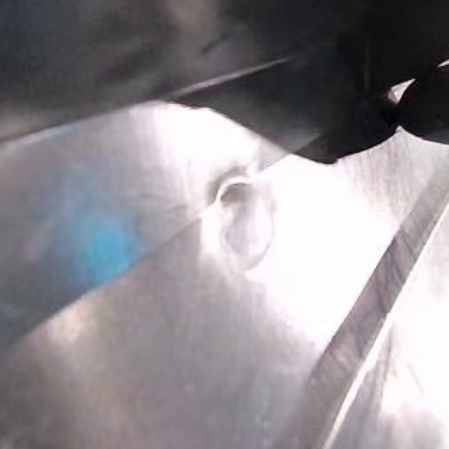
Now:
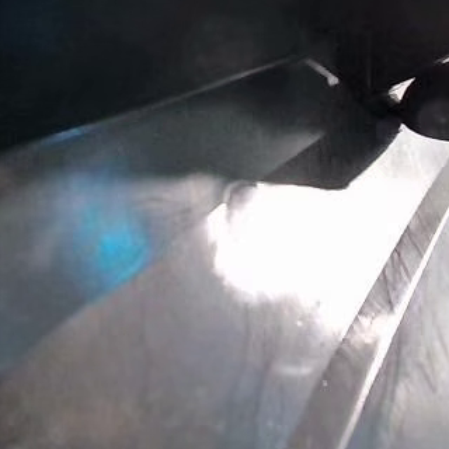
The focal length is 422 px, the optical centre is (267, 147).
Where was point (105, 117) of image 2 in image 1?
on the gripper
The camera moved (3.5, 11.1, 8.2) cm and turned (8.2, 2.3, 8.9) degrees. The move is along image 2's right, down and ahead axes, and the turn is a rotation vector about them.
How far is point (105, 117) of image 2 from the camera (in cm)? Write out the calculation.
Same point in image 1: it moves with the camera, so can't triangulate
Depth by eye ≈ 7.4 cm
